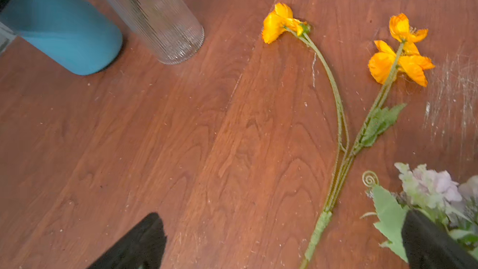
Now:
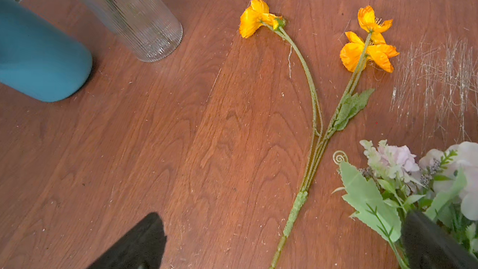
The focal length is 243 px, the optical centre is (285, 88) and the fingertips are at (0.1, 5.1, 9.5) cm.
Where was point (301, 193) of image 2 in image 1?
[324, 213]
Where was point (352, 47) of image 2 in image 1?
[382, 57]
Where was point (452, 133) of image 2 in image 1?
out of view
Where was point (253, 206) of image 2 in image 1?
[272, 222]
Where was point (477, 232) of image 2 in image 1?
out of view
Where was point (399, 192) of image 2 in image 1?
[439, 224]
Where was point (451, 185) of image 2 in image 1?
out of view
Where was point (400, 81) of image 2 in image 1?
[434, 96]
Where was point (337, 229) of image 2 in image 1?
[363, 255]
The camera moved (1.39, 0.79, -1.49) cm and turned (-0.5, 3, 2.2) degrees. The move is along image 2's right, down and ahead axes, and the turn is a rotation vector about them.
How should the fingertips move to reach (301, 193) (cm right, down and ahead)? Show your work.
Same point in image 1: (324, 213)
Lens distortion: small
Corrected for the turn = (324, 213) rotated by (0.5, -3, -2.2) degrees = (316, 208)
Parallax in x = 316 − 301 = 15 px
Pixels from centre = 316 − 285 = 31 px
Depth = (focal length × move right − pixels from centre × move ahead) / parallax = (243 × 1.39 − 31 × (-1.49)) / 15 = (337.77 − (-46.19)) / 15 = 383.96 / 15 = 25.6 cm
Right of the camera ≈ 1.6 cm
Down from the camera ≈ 10.4 cm
From the fingertips = (right, down, depth) − fingertips = (1.6, 10.4, 25.6) − (0.1, 5.1, 9.5) = (1.5, 5.3, 16.1) cm
Would the fingertips close on that exact spot? no
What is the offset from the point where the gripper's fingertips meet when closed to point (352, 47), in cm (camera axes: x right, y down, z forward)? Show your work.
Same point in image 1: (382, 57)
Lens distortion: small
Corrected for the turn = (382, 57) rotated by (0.5, -3, -2.2) degrees = (366, 52)
Parallax in x = 366 − 352 = 14 px
Pixels from centre = 366 − 285 = 81 px
Depth = (focal length × move right − pixels from centre × move ahead) / parallax = (243 × 1.39 − 81 × (-1.49)) / 14 = (337.77 − (-120.69)) / 14 = 458.46 / 14 = 32.7 cm
Right of the camera ≈ 9.1 cm
Down from the camera ≈ -5.1 cm
From the fingertips = (right, down, depth) − fingertips = (9.1, -5.1, 32.7) − (0.1, 5.1, 9.5) = (9.0, -10.2, 23.2) cm
Would the fingertips close on that exact spot? no
